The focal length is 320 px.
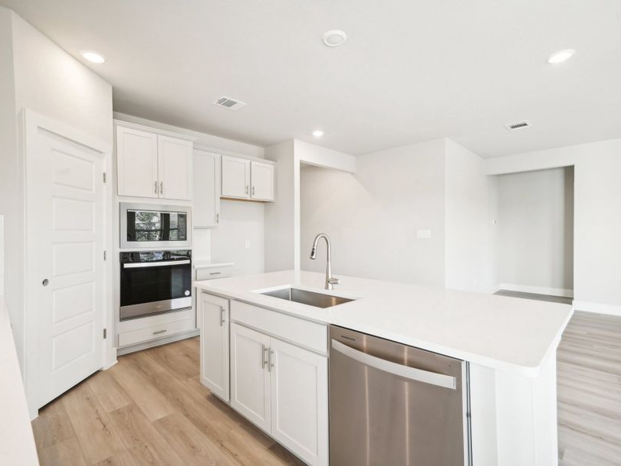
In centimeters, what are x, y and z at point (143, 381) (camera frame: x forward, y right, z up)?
(268, -142, -126)

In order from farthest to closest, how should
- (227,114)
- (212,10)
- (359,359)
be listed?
(227,114), (212,10), (359,359)

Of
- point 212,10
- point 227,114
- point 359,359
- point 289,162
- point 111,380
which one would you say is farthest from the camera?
point 289,162

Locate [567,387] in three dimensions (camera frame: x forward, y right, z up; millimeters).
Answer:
(2611, 2112, -1264)

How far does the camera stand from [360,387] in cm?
137

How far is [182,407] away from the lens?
2288 mm

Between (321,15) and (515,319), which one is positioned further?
(321,15)

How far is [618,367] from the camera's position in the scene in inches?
117

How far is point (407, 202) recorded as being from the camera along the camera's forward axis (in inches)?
199

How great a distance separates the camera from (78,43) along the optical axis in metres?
2.30

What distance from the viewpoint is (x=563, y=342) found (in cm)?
368

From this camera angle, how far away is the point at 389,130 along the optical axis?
171 inches

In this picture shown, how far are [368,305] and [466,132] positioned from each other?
3767 mm

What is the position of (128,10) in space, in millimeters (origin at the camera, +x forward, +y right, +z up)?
(1965, -1135, 1387)

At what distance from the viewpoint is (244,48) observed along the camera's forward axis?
7.80 ft

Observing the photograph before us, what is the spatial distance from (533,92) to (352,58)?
200 centimetres

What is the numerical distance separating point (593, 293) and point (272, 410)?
571 centimetres

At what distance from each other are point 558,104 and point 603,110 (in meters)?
0.70

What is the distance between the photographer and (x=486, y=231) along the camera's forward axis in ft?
20.2

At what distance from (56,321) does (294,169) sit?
325 centimetres

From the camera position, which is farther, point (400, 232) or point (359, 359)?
point (400, 232)

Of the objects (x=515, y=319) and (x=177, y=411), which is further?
(x=177, y=411)

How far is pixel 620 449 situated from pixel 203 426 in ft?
8.30
